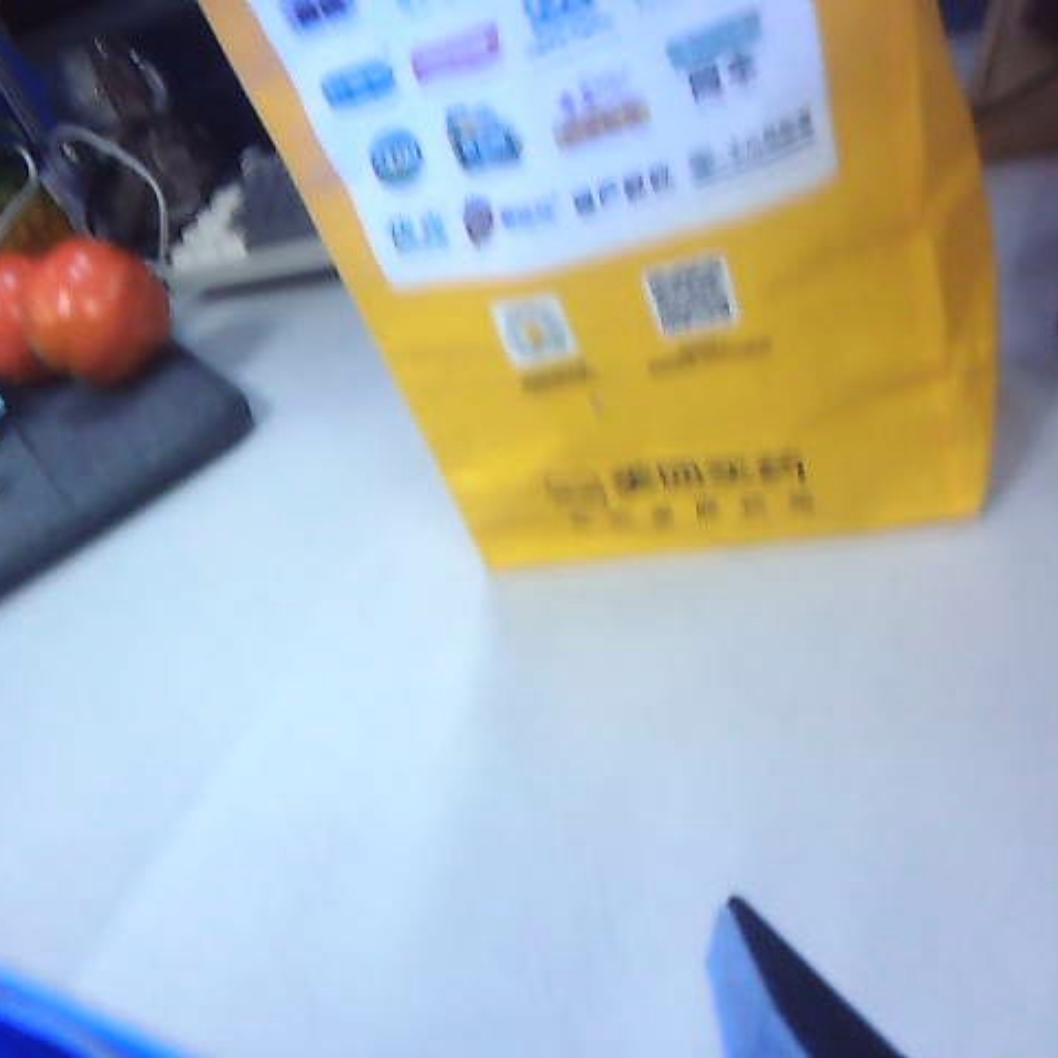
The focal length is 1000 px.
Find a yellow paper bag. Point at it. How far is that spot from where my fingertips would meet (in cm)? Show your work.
Where the fingertips would meet: at (328, 916), depth ≈ 9.6 cm
Yellow paper bag: at (697, 422), depth ≈ 27.7 cm
Ahead = object depth - fingertip depth = 27.7 - 9.6 = 18.1 cm
Right of the fingertips ≈ 8.5 cm
Down from the fingertips ≈ -6.6 cm
Straight-line distance = √(ahead² + right² + down²) = √(18.1² + 8.5² + (-6.6)²) = 21.1 cm
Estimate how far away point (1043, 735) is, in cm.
23.0
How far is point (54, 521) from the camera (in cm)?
47.4
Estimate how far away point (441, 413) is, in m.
0.303
